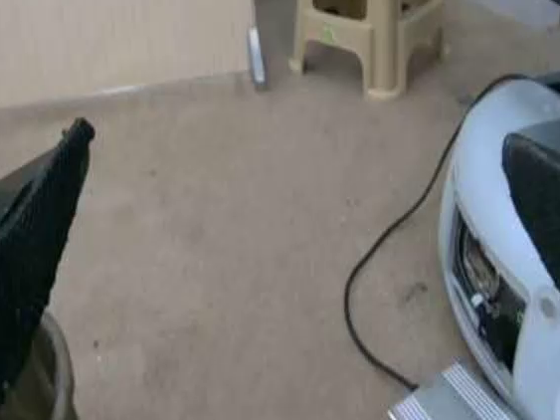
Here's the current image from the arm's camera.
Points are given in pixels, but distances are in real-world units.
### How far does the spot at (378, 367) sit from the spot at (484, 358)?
13.9 centimetres.

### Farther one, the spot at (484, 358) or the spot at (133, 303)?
The spot at (133, 303).

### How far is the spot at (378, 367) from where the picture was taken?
70.2 centimetres.

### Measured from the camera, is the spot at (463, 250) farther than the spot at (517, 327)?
Yep.

